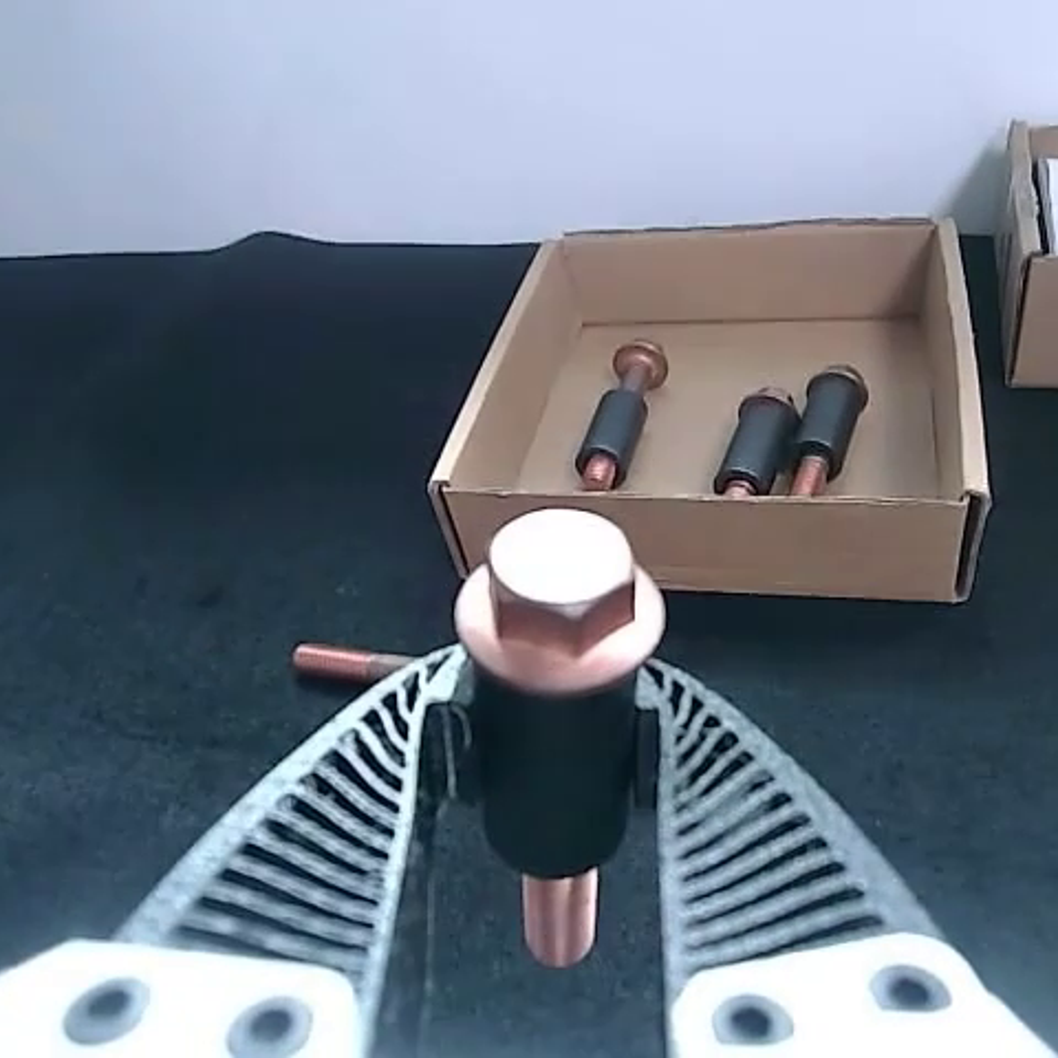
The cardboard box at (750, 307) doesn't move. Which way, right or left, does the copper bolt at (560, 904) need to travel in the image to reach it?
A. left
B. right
B
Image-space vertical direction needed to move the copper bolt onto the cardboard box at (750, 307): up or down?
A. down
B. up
B
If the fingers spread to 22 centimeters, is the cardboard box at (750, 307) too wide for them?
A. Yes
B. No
B
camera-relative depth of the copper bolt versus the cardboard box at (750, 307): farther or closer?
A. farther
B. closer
B
